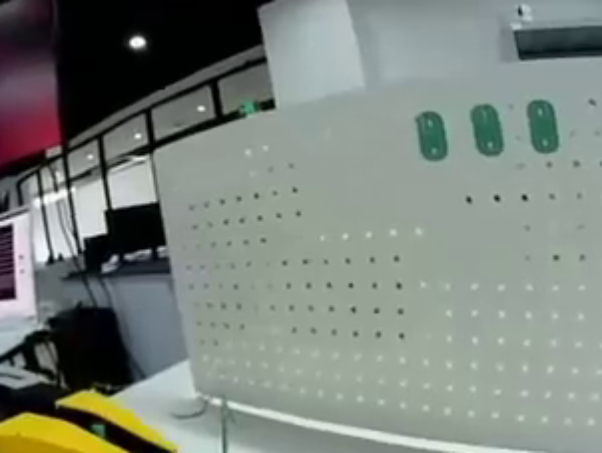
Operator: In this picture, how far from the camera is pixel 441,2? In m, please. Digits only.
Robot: 2.510
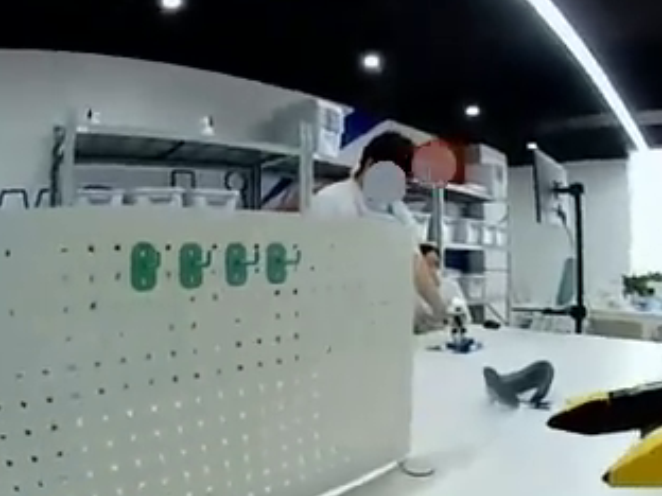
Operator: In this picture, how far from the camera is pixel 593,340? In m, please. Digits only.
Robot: 1.632
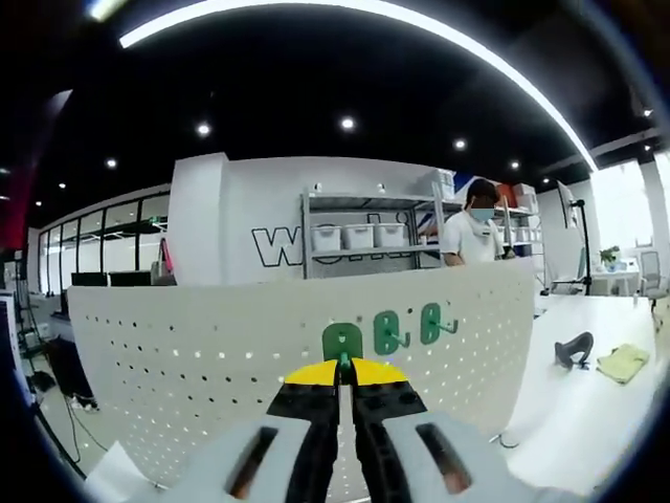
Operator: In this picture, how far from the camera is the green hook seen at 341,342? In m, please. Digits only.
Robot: 0.127
